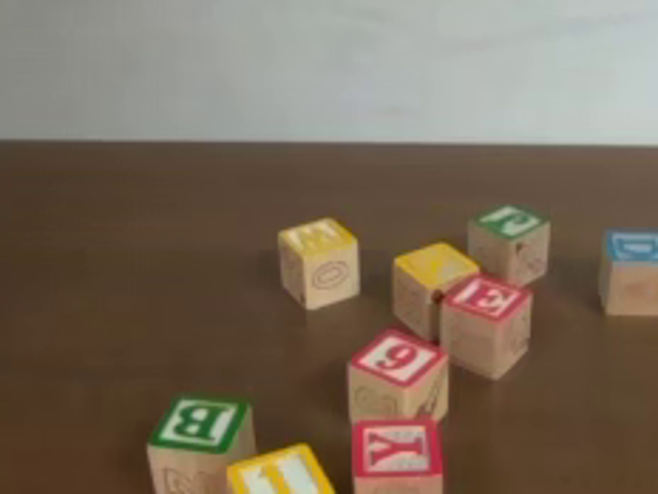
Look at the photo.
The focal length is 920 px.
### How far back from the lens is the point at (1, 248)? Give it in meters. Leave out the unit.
0.524

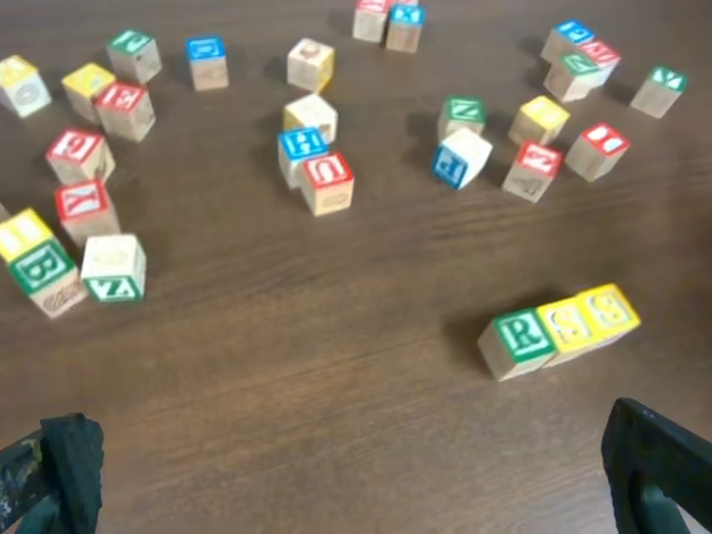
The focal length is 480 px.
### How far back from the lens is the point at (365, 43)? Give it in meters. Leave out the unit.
0.483

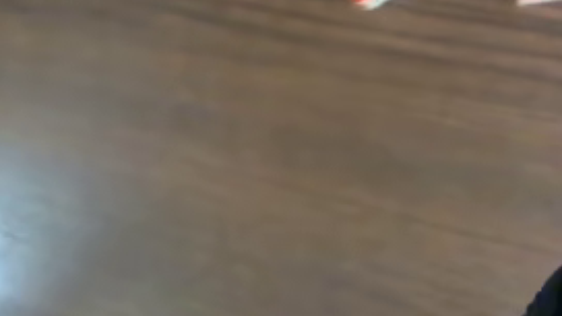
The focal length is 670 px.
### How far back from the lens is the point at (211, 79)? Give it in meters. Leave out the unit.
0.332

